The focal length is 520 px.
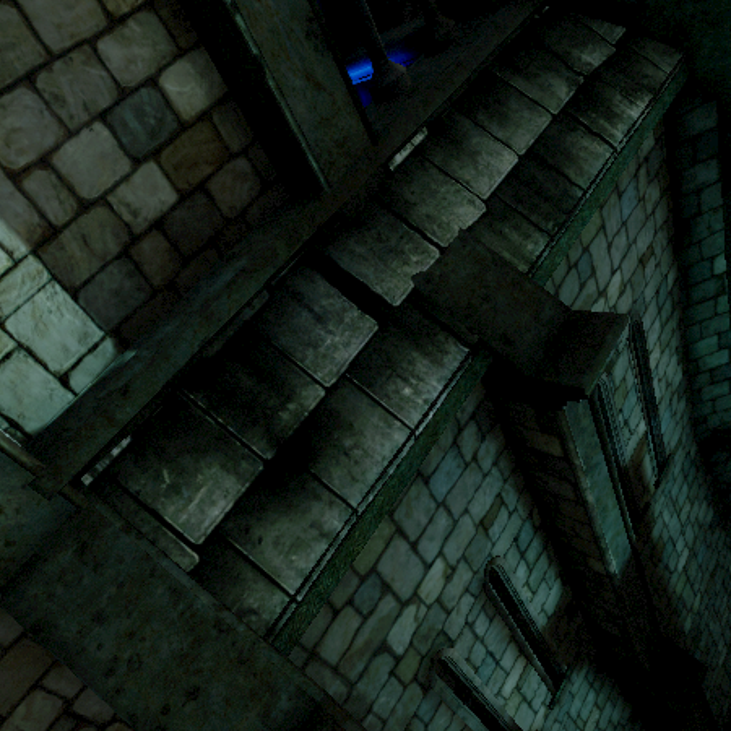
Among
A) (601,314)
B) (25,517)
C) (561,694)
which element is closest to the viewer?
(25,517)

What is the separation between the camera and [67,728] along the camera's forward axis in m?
3.29

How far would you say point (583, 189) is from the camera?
4.58m

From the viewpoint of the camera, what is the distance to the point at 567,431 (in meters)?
4.26

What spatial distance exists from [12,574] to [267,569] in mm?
1353

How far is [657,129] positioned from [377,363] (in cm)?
463

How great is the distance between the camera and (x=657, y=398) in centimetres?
753

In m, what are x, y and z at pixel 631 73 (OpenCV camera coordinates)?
(2.46, -2.74, 5.26)

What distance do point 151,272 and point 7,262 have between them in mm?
823

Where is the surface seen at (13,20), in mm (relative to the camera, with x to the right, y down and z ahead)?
(-1841, -1799, 2544)

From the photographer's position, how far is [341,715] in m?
2.66

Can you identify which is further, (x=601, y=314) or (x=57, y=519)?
(x=601, y=314)

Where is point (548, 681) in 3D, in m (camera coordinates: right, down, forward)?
(2.14, 3.79, 6.46)

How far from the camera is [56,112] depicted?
274 centimetres

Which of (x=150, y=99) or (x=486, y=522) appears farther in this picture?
(x=486, y=522)

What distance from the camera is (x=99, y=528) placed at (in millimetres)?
2728

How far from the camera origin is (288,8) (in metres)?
3.22

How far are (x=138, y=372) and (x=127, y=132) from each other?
1.47m

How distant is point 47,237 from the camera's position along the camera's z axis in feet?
9.16

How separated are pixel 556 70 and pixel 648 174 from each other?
1.81m

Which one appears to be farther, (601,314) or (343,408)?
(601,314)

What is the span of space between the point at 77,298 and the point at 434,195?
2698 mm

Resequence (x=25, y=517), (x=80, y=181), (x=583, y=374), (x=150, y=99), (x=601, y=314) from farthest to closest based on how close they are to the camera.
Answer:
1. (x=601, y=314)
2. (x=583, y=374)
3. (x=150, y=99)
4. (x=80, y=181)
5. (x=25, y=517)
